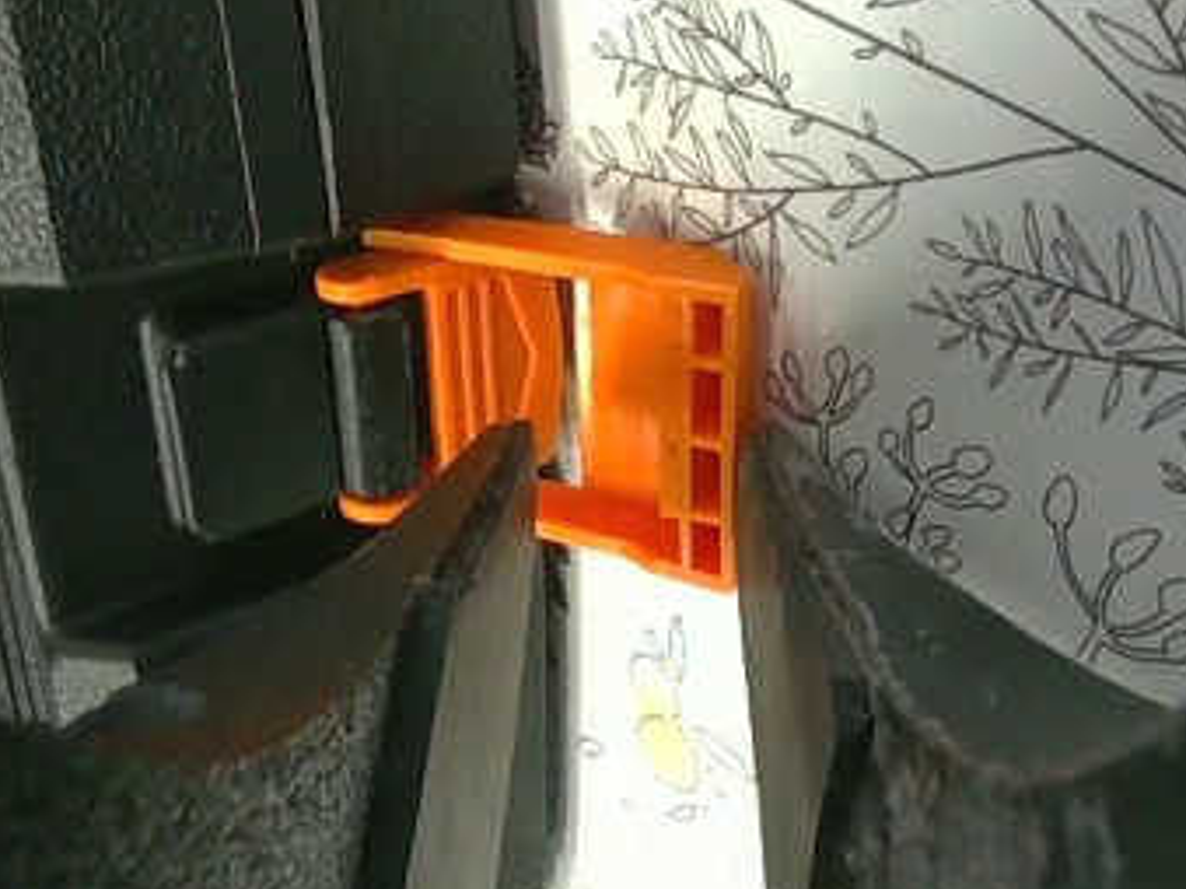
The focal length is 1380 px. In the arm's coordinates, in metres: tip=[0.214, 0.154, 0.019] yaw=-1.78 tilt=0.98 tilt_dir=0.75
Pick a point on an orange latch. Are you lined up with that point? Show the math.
Orange latch: at (669, 334)
Where the gripper would land if it went straight down: (645, 447)
Gap right in the image: about 0.001 m
Gap up in the image: about 0.014 m
Image right, in the arm's axes = (cos(yaw), sin(yaw)) = (cos(-1.78), sin(-1.78)) = (-0.208, -0.978)
Image up, in the arm's axes = (-sin(yaw), cos(yaw)) = (0.978, -0.208)
Move = gap right * image right + gap up * image up = 0.001 * (-0.208, -0.978) + 0.014 * (0.978, -0.208) = (0.013, -0.004) m
Target = tip + move = (0.214, 0.154) + (0.013, -0.004) = (0.227, 0.150) m
Distance to move = sqrt(0.013^2 + (-0.004)^2) = 0.014 m
Lined up (within 0.02 m)? 0.014 < 0.02, so yes
